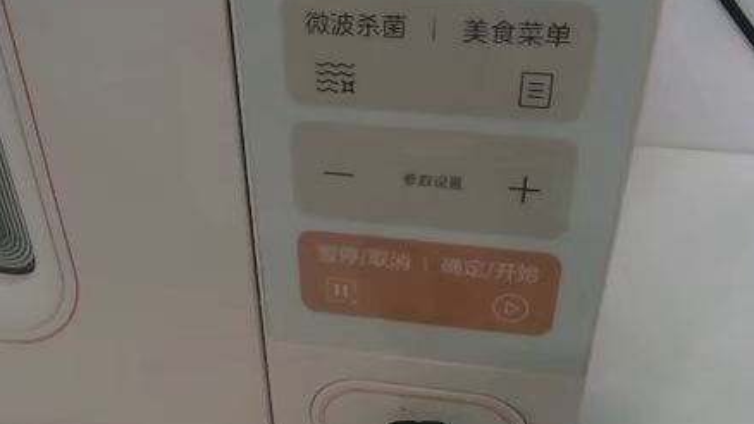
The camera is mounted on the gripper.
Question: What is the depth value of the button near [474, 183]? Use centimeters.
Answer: I'd estimate 13.8 centimeters.

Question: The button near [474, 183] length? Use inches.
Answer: It comes to about 2.2 inches.

